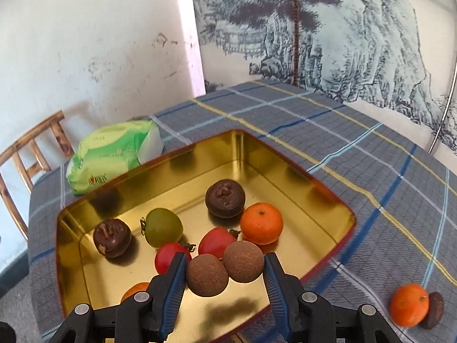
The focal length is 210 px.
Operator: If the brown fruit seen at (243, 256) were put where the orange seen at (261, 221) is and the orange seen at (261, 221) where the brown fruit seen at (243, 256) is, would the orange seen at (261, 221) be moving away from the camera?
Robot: no
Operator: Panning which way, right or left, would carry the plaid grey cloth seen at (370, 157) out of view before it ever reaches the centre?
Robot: left
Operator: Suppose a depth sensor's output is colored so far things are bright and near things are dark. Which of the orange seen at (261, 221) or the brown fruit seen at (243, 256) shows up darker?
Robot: the brown fruit
